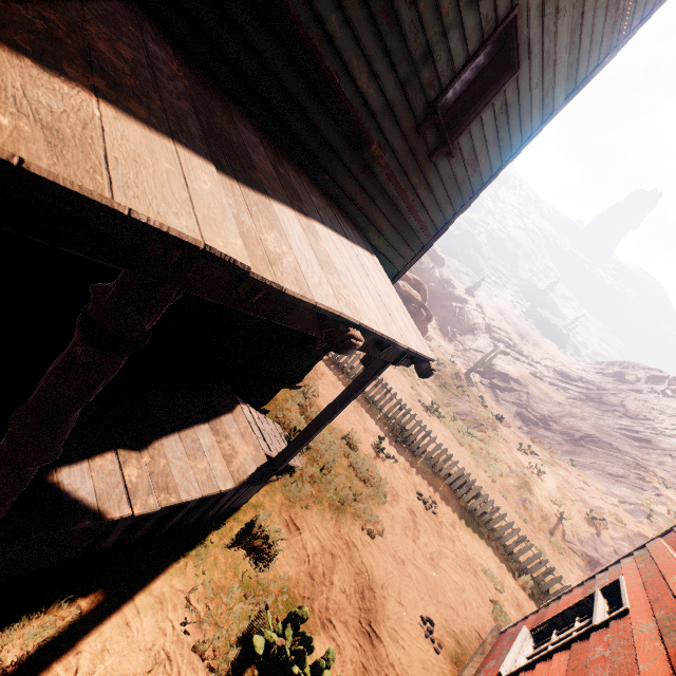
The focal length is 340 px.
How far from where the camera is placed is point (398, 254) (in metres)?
6.09

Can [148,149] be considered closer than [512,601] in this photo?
Yes

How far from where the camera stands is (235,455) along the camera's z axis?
451 centimetres

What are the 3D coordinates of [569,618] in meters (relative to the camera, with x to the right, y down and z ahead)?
(3.01, 3.64, 4.38)

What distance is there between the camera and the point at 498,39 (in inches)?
167

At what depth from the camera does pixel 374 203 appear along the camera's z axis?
15.9 feet

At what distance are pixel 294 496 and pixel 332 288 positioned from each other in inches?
201

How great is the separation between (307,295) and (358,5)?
2979mm

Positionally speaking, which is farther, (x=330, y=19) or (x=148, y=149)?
(x=330, y=19)

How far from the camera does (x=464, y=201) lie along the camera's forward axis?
19.8ft

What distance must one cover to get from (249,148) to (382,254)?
3612 mm

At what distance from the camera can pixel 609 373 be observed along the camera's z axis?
58.3 meters

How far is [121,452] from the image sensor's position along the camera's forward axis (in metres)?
3.42

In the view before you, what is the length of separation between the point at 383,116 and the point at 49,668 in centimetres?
603

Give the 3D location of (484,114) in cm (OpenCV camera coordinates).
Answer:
(207, -317, 479)

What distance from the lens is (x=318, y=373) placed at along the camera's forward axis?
11.3 meters

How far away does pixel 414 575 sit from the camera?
6.90 metres

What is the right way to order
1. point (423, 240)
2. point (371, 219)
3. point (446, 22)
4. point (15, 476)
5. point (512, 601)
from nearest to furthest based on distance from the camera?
point (15, 476) < point (446, 22) < point (371, 219) < point (423, 240) < point (512, 601)

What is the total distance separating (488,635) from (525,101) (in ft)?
27.8

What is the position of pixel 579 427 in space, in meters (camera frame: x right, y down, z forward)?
(26.29, 9.72, 36.81)

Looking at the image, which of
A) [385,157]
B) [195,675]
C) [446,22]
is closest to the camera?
[195,675]

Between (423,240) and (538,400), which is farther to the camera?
(538,400)

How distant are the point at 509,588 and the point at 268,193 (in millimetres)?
11228
